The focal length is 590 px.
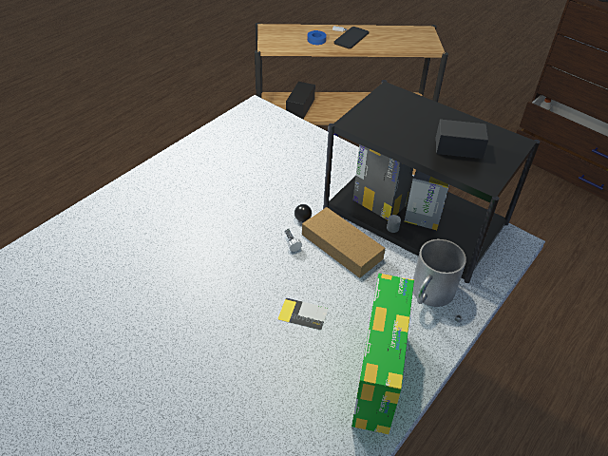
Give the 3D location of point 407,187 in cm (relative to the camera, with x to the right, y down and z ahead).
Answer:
(22.3, -8.7, 127.3)

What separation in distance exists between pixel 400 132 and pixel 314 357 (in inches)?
18.30

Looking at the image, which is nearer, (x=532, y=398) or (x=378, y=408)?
(x=378, y=408)

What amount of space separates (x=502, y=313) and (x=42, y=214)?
1988 millimetres

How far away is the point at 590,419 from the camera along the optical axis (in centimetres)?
199.3

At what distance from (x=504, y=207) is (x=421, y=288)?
5.923 feet

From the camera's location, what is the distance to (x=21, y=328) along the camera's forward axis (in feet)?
3.591

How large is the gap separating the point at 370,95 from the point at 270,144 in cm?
34.1

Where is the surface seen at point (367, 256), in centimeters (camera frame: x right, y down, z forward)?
(12.8, 5.8, 118.9)

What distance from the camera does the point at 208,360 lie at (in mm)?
1055

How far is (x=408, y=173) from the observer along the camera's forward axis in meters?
1.236

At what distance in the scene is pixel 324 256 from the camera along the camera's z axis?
1236 millimetres

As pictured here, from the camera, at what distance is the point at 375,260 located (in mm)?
1206

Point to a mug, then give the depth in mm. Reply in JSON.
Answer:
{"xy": [436, 281], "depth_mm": 1098}

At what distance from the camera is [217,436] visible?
3.140 ft

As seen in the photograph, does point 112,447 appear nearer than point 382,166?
Yes

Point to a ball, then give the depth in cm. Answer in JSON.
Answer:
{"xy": [302, 213], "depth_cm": 127.6}

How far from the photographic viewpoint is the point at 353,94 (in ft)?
7.601

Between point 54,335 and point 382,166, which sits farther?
point 382,166

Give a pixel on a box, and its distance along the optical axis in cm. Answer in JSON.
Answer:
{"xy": [343, 241], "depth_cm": 121.7}
